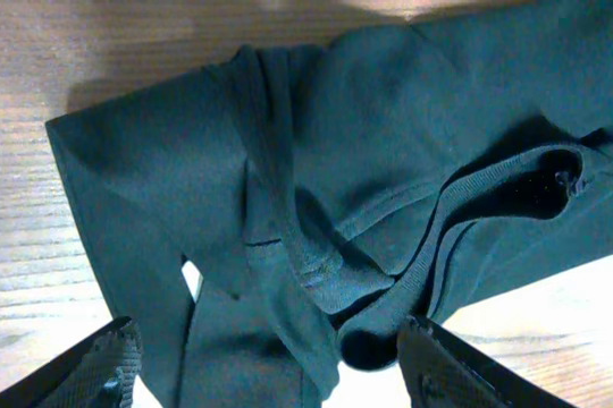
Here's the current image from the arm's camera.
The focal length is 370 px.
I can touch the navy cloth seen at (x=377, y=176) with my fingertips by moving 4.5 cm to the right, 1.6 cm up and 7.1 cm forward.
